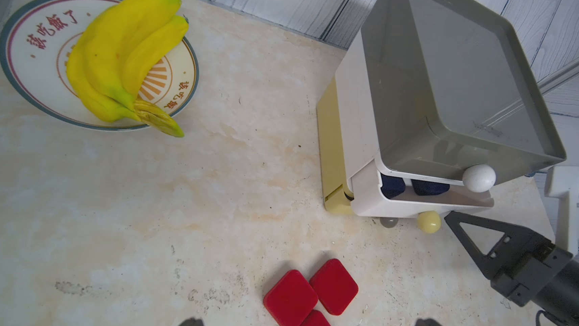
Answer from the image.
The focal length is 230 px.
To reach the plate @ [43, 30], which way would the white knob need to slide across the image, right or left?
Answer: left
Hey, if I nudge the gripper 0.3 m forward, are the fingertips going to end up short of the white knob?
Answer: no
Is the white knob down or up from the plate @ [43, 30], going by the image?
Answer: down
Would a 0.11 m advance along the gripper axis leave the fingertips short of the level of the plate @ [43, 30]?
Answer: yes
